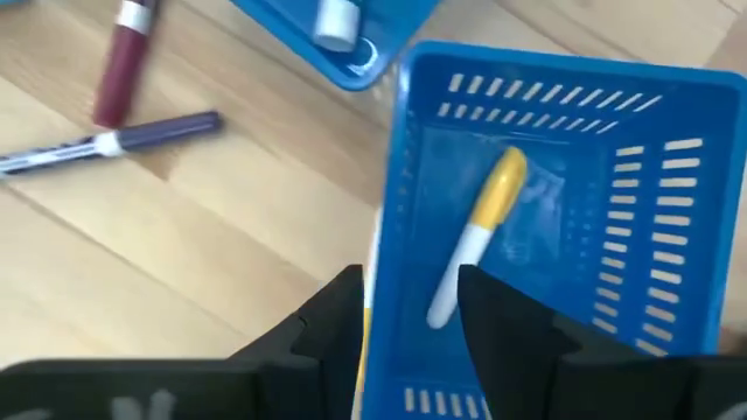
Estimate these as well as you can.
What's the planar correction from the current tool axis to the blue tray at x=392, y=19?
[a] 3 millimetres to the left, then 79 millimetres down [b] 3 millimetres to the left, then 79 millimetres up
[b]
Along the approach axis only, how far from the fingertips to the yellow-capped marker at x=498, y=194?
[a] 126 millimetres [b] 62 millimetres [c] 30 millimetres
[b]
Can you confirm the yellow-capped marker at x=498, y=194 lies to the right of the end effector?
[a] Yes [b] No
[a]
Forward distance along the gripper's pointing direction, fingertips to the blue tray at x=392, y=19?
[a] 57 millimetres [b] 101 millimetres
[b]
